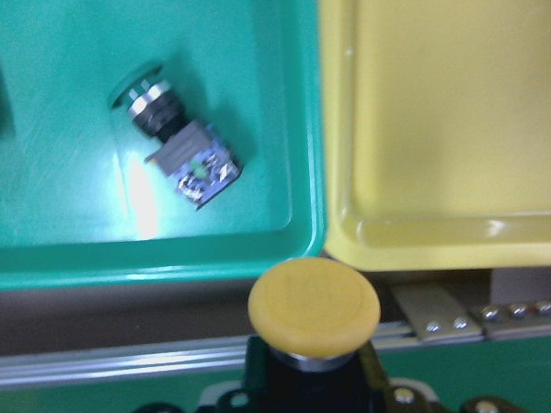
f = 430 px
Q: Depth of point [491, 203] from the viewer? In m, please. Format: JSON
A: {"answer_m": 0.271}
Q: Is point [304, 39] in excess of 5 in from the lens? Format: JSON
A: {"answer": true}
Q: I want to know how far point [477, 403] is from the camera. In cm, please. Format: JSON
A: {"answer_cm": 10.7}
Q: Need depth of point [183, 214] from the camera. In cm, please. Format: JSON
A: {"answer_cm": 27.5}
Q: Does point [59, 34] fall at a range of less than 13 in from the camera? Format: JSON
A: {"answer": true}
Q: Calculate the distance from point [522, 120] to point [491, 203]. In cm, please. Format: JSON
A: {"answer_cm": 5.4}
